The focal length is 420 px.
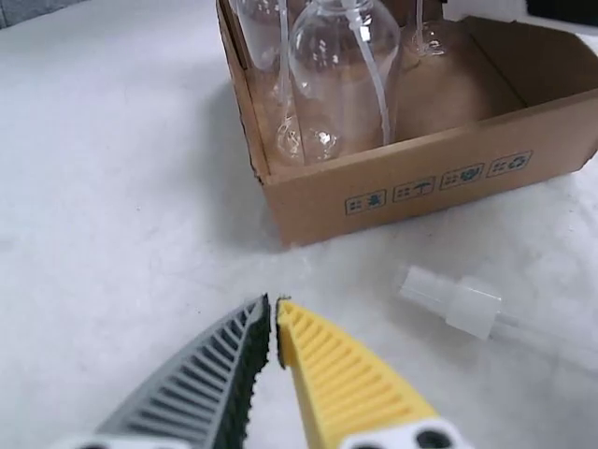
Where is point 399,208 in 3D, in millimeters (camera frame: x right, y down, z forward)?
(65, -12, 276)

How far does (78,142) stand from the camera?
1.219 feet

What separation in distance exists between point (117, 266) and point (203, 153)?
10.8 cm

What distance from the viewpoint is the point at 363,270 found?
0.274 m

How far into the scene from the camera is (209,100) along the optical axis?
1.215 ft

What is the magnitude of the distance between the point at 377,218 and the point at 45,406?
0.239 meters

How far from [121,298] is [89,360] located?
0.042 meters

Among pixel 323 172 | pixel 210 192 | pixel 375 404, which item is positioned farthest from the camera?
pixel 210 192

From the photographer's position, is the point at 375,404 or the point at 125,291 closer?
the point at 375,404

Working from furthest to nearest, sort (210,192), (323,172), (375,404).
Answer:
(210,192) → (323,172) → (375,404)

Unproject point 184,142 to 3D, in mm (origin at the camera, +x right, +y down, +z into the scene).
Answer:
(-96, -69, 350)

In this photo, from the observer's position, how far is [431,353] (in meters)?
0.243

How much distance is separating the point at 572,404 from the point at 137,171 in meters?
0.328

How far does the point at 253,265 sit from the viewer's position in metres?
0.283

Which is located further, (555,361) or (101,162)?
(101,162)

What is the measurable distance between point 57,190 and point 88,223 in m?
0.051

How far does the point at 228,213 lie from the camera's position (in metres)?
0.306

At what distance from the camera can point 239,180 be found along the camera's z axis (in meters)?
0.320

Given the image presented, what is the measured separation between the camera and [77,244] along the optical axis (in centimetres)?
31.6

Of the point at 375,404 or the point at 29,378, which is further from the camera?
the point at 29,378

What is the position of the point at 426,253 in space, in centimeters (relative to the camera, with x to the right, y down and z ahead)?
(8.1, 1.8, 27.2)

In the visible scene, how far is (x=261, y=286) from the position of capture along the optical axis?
0.915 feet

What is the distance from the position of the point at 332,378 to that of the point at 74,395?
0.225 metres
